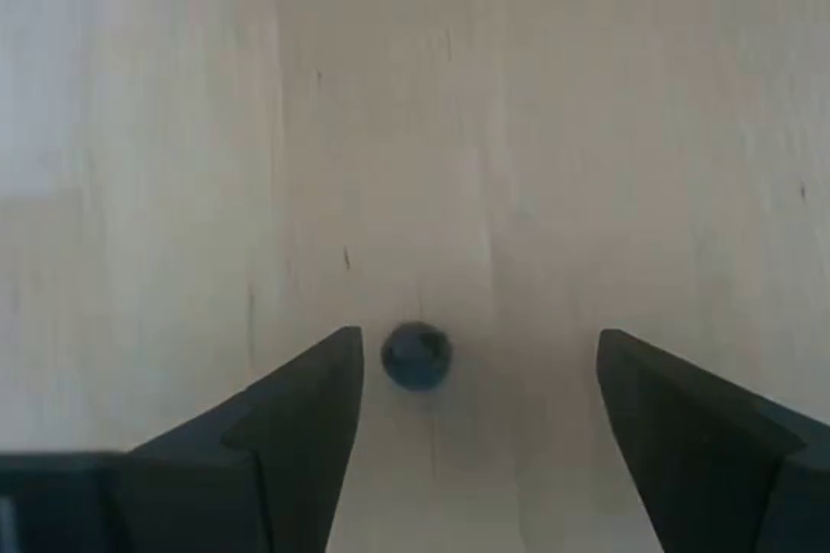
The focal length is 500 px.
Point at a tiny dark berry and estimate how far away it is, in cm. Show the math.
Location: (415, 357)
Opposite edges: (381, 356), (451, 356)
Span in pixels = 451 − 381 = 70 px
True span ≈ 1.6 cm
Distance from the camera = focal length × true span / span in pixels = 500 × 1.6 / 70 = 11.4 cm
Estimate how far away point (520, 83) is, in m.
0.119
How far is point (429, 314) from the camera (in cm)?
11.5
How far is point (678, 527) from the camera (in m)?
0.079
